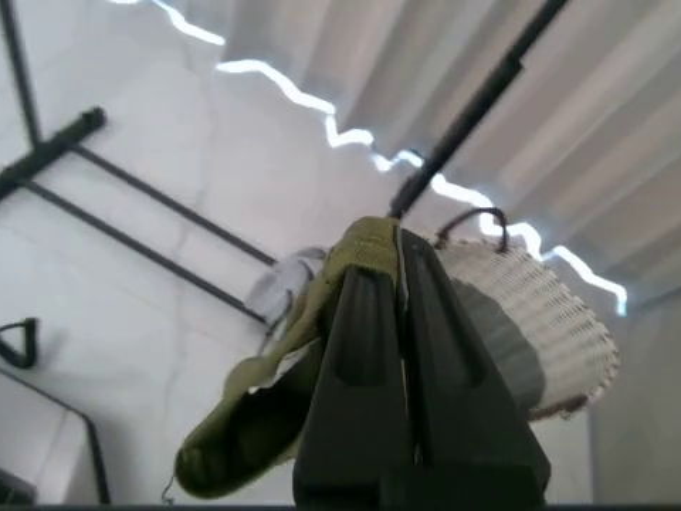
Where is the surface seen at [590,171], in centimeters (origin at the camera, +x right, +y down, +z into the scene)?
(74.3, -25.1, 133.7)

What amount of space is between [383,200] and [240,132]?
46.8 cm

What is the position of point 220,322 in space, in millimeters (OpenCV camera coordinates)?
(-265, 149, 1019)

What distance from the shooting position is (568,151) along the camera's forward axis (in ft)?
4.269

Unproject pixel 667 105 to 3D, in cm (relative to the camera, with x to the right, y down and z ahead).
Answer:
(83.0, -38.0, 113.2)

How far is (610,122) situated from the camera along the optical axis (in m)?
1.209

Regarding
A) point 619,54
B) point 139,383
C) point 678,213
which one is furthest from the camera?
point 678,213

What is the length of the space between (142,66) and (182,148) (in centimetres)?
30.8

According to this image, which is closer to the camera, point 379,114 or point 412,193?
point 412,193

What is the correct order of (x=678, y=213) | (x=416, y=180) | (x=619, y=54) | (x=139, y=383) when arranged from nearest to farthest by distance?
1. (x=416, y=180)
2. (x=139, y=383)
3. (x=619, y=54)
4. (x=678, y=213)

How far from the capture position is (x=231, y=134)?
1315 millimetres

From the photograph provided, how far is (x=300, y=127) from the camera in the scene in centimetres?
143.2

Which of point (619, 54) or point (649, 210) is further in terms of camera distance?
point (649, 210)

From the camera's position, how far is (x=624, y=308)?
160.3 centimetres

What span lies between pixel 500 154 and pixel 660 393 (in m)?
0.795

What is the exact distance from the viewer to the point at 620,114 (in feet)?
3.889

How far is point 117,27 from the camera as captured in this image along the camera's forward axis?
53.25 inches

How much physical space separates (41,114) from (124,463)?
84.3 cm

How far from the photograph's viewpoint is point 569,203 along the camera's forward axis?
4.722ft

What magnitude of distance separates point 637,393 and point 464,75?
98.4 cm

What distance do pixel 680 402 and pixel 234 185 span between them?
49.18 inches

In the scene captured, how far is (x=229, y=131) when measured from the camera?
4.320 feet

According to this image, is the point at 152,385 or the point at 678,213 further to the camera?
the point at 678,213
